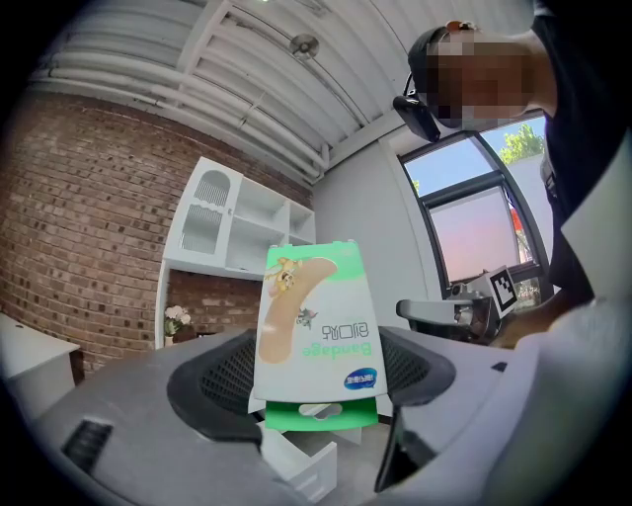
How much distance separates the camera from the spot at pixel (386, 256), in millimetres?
1139 millimetres.
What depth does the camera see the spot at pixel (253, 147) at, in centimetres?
136.4 centimetres.
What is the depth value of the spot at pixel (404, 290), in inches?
38.9 inches.
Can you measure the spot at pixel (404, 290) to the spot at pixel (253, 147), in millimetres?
1993 millimetres.
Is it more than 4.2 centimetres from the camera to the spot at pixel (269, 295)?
Yes.
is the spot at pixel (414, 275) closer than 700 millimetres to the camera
No.
